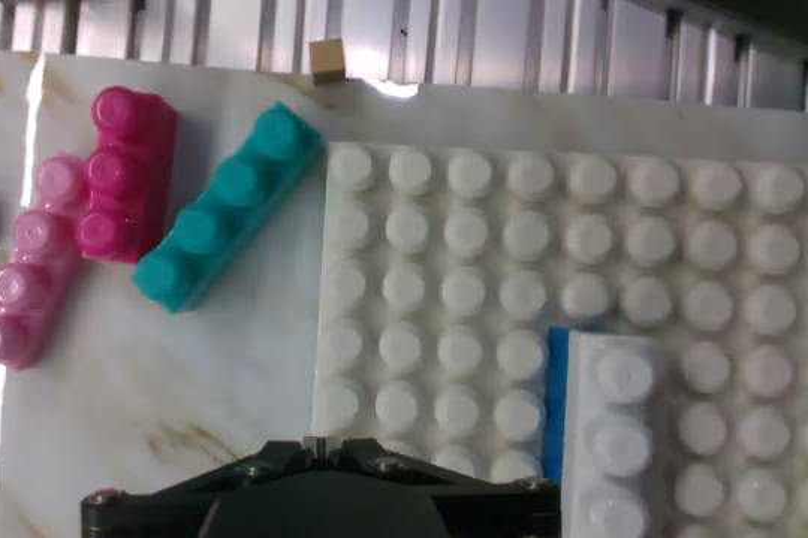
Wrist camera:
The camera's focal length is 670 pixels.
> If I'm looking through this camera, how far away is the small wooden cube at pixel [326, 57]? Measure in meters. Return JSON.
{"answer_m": 0.383}
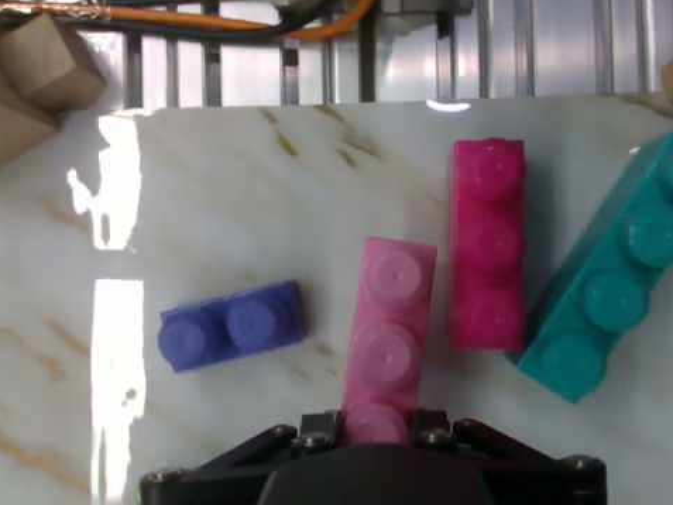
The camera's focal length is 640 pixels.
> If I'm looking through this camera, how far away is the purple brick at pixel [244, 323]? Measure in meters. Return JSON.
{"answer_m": 0.283}
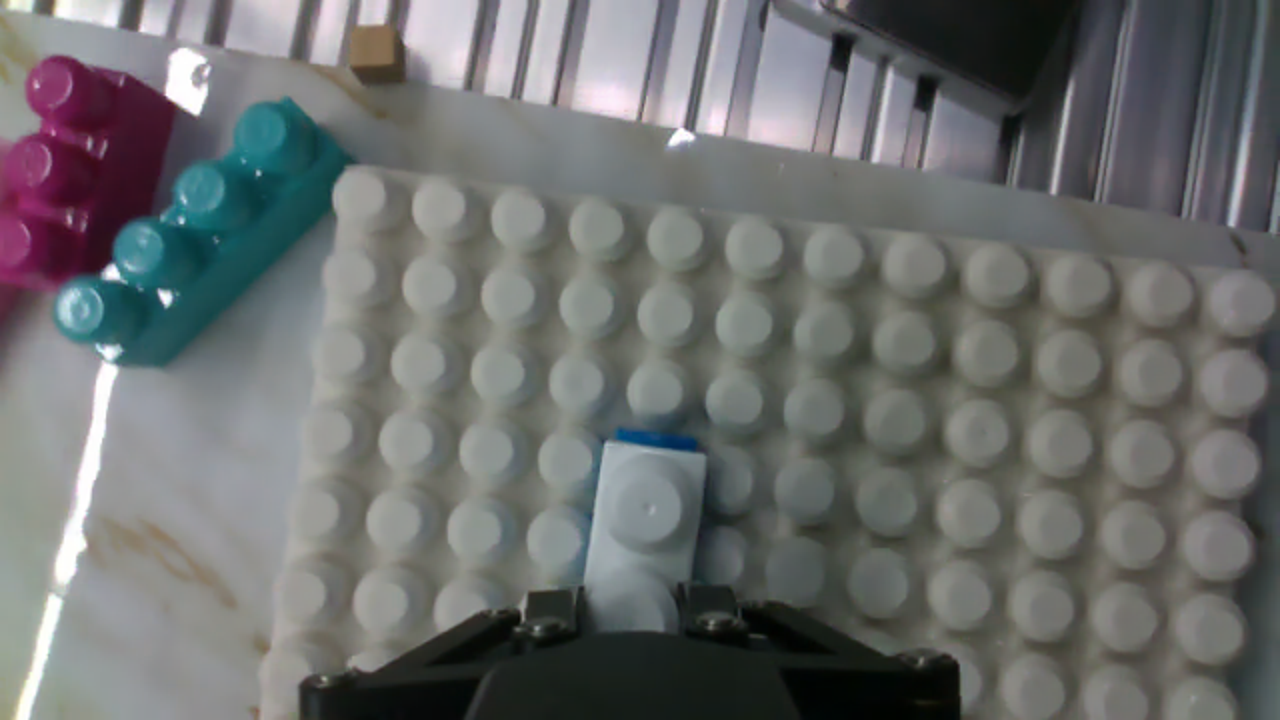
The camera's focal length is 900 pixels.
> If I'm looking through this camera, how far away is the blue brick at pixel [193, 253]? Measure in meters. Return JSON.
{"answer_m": 0.356}
